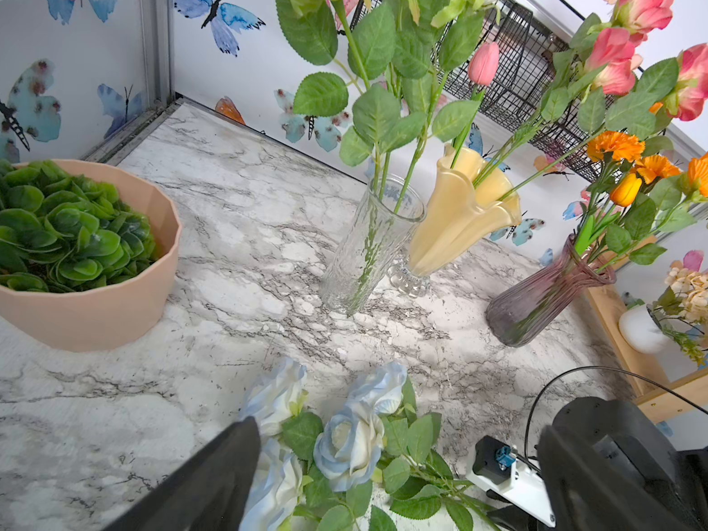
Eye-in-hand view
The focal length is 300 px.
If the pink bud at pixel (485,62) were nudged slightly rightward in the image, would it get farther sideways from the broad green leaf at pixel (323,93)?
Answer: yes
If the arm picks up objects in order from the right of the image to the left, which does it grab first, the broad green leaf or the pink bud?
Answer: the pink bud
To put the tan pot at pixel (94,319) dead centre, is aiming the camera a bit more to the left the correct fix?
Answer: yes
